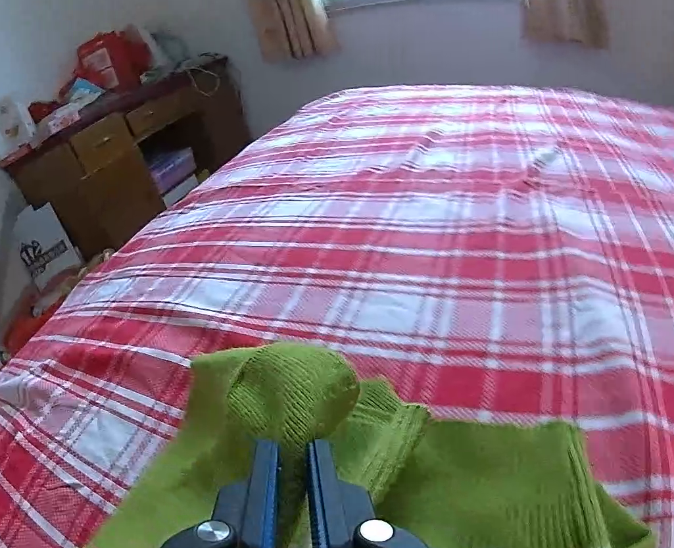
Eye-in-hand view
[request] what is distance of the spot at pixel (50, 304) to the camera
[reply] 130.0 cm
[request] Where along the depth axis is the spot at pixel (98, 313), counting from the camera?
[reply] 36.2 cm
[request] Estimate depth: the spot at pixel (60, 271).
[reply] 145.9 cm
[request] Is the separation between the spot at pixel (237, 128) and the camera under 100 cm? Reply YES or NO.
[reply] NO
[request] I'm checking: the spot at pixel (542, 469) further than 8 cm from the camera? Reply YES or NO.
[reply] YES
